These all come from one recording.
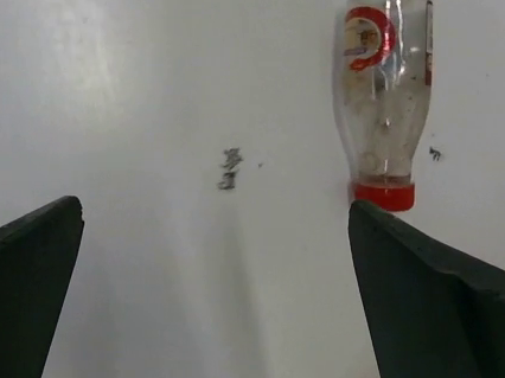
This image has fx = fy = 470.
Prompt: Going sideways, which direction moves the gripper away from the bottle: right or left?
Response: left

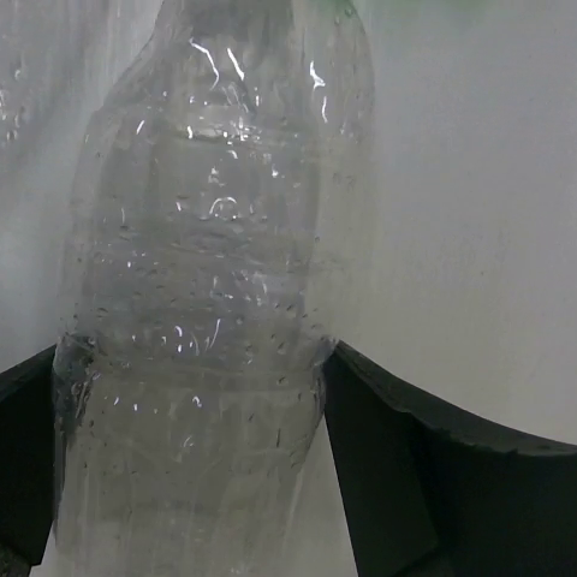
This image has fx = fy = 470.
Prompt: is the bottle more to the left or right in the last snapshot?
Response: left

